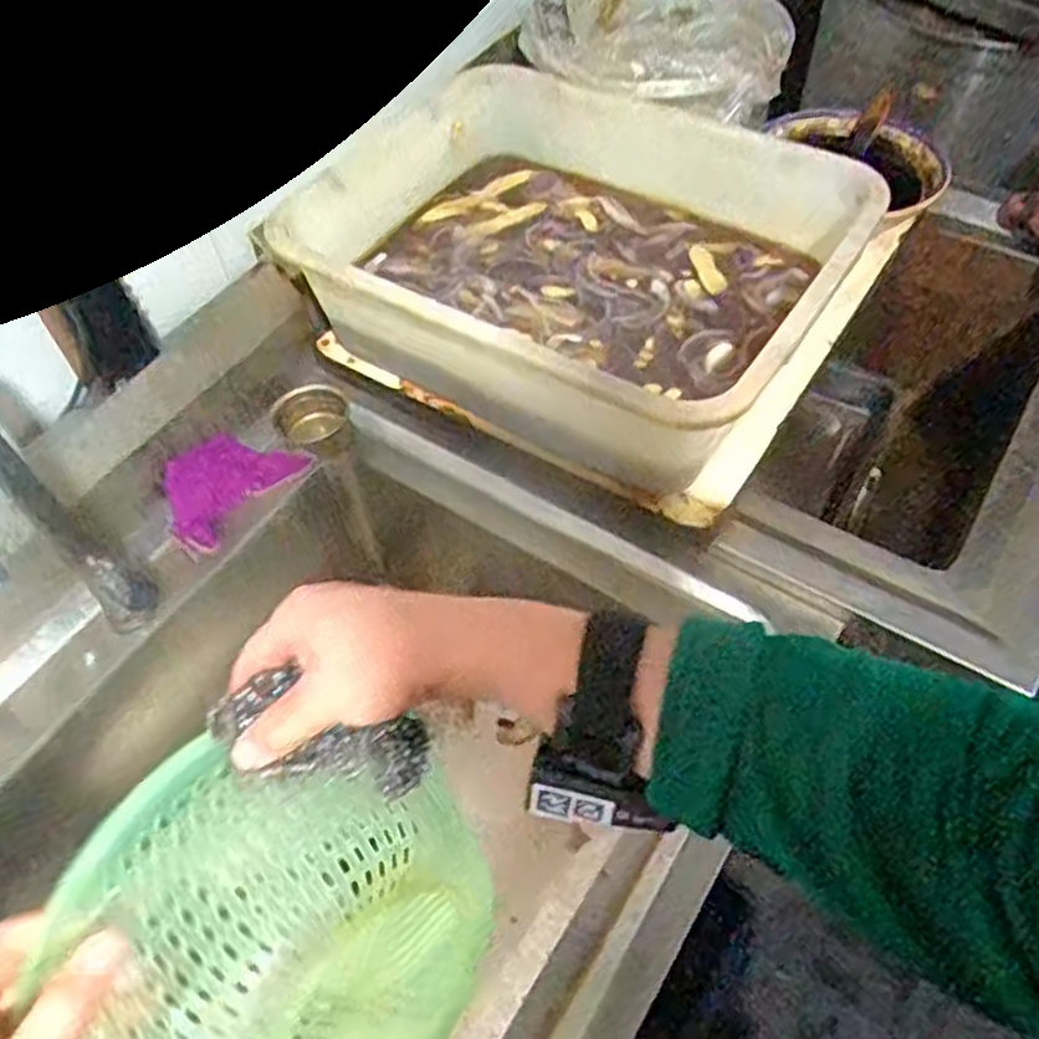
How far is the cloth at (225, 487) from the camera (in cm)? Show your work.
Edges: (188, 552), (302, 451)
Actual size ≈ 13.9 cm
Apparent size = √((302 - 188)² + (552 - 451)²) = 152 px
Focal length ≈ 840 px
Depth = focal length · actual size / apparent size = 840 · 13.9 / 152 = 76.8 cm
